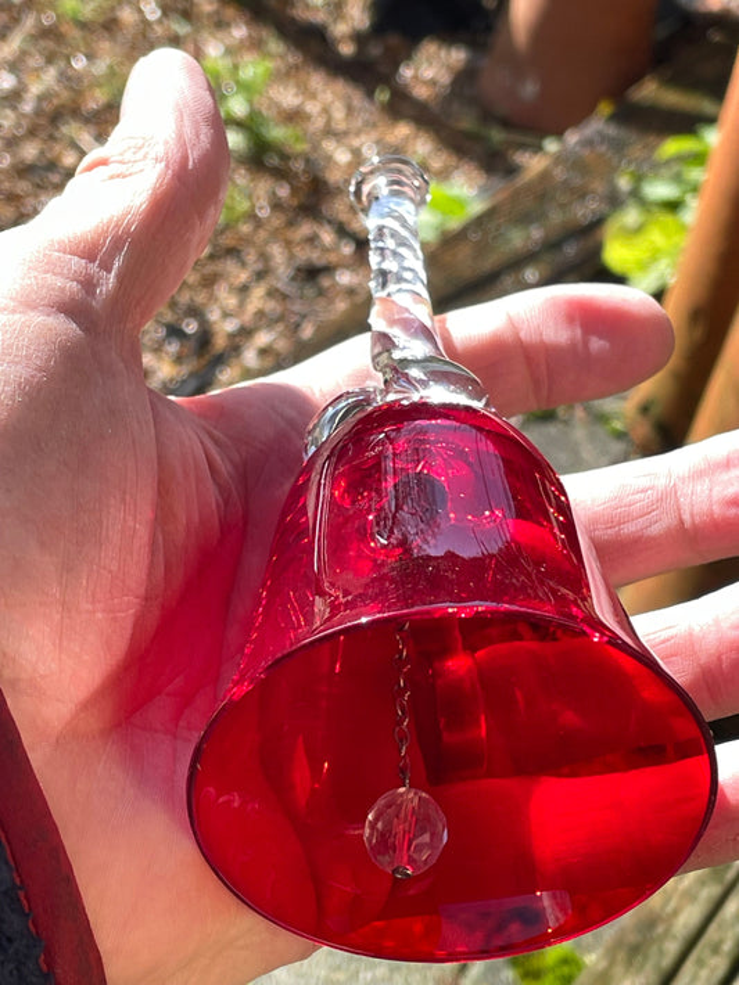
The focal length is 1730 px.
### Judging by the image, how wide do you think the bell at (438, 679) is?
Roughly 2.8 inches.

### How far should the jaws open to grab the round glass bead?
Roughly 0.5 inches.

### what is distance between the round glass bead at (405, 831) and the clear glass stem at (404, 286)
Roughly 3.9 inches.

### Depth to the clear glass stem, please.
Roughly 12.5 inches.

